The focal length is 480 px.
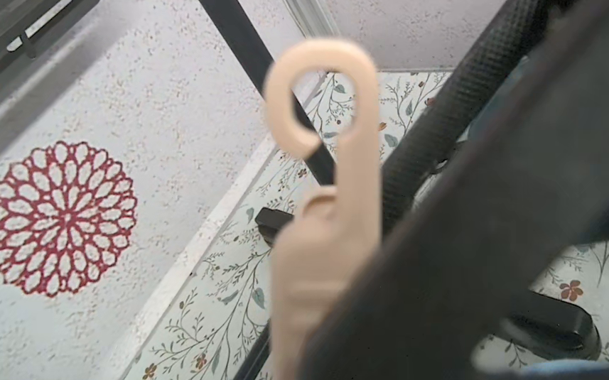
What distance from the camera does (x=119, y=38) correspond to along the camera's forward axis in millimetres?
571

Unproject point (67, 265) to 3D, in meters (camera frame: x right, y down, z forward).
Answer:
(-0.266, 0.077, 0.576)

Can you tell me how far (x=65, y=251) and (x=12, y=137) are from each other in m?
0.132

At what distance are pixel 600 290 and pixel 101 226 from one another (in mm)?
530

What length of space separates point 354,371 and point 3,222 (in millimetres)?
566

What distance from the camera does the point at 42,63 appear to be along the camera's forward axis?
1.718 ft

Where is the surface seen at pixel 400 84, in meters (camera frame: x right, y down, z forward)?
(0.143, -0.149, 0.690)

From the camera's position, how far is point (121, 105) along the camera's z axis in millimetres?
586

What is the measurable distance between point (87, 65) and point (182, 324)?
311 millimetres

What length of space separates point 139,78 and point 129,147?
0.080 m

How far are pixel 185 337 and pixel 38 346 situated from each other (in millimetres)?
155

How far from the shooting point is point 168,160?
25.16 inches

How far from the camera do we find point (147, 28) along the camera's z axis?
1.940 ft

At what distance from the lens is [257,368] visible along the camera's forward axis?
51.8 cm

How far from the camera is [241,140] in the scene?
0.708m

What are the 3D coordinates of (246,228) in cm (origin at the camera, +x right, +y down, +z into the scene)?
(-7.8, 4.6, 67.2)

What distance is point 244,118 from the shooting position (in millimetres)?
707

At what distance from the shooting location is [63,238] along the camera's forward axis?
569 mm
